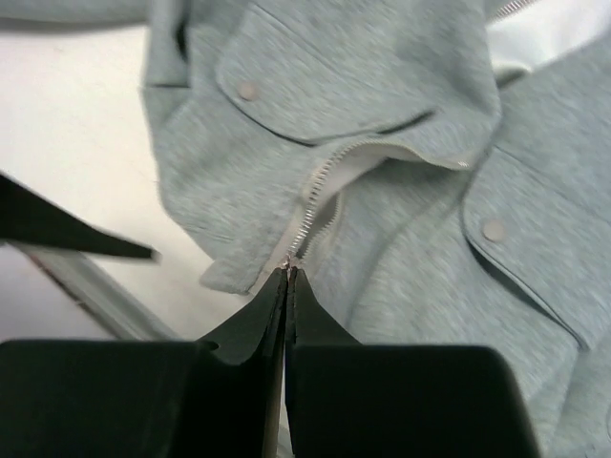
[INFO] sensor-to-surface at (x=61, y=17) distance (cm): 32.2
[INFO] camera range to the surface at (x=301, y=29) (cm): 29.3
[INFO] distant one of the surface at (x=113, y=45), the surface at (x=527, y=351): surface at (x=113, y=45)
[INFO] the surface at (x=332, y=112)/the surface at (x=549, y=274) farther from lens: surface at (x=332, y=112)
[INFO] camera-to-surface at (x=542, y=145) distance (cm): 24.5
